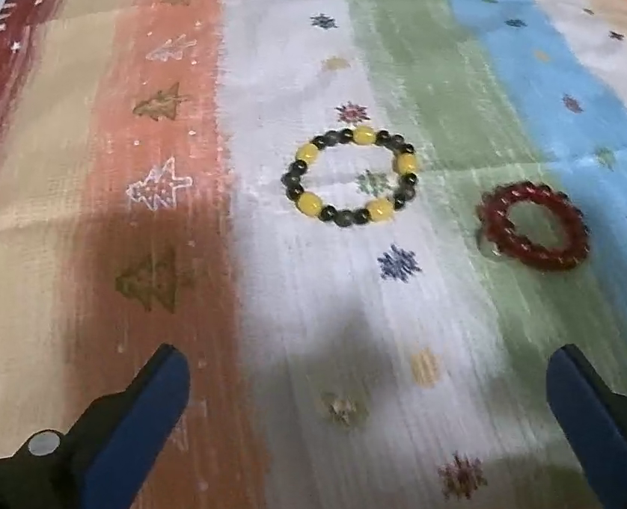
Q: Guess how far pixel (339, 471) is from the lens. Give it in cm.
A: ~19.2 cm
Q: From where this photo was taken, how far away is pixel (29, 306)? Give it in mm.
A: ~222 mm
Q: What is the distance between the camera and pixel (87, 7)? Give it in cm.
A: ~36.5 cm
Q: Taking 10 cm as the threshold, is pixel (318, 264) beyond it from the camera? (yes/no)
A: Yes
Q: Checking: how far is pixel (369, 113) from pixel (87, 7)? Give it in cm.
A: ~30.7 cm
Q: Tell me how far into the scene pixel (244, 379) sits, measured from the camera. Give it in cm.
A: ~21.2 cm
